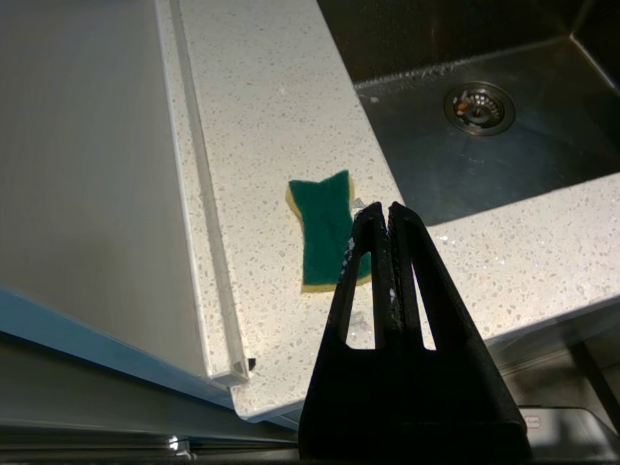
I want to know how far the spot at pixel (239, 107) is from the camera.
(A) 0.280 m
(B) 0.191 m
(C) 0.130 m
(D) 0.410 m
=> (D)
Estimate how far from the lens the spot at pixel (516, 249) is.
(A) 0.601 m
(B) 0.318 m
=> (B)
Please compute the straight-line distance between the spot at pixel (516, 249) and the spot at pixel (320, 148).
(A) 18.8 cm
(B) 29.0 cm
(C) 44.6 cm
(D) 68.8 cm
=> (A)
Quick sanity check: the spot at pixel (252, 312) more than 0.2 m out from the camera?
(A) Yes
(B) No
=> (A)
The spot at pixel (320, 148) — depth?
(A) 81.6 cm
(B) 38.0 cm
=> (B)
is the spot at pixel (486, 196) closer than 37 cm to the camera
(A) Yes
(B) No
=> (B)
